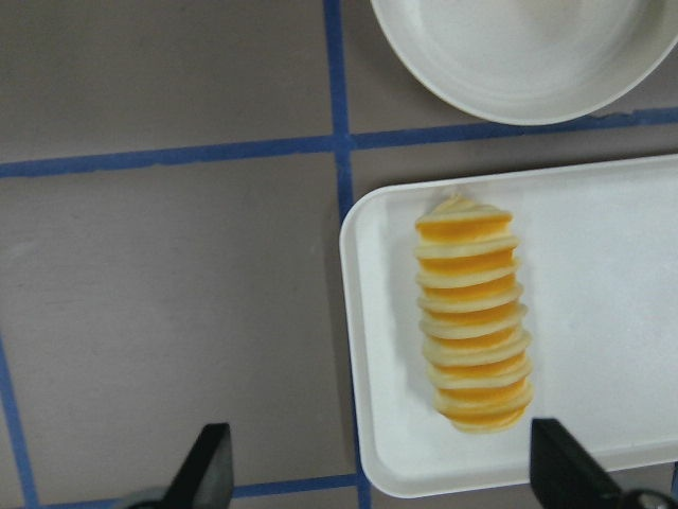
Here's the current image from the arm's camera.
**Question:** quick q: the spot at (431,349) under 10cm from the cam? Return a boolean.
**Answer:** False

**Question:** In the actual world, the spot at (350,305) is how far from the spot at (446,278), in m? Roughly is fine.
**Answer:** Roughly 0.07m.

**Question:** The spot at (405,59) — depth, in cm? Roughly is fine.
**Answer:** 27cm from the camera.

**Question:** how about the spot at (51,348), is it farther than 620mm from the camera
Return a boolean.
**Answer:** False

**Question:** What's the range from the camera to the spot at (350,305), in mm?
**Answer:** The depth is 326mm.

